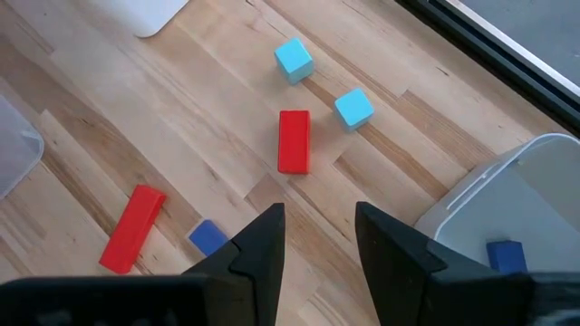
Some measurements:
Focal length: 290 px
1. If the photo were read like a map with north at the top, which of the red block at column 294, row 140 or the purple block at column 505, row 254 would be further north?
the red block
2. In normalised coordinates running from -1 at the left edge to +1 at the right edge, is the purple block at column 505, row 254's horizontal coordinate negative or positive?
positive
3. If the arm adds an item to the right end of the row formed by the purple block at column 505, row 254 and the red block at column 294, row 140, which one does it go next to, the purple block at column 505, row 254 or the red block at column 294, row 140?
the purple block
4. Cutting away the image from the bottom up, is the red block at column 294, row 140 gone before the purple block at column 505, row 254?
no
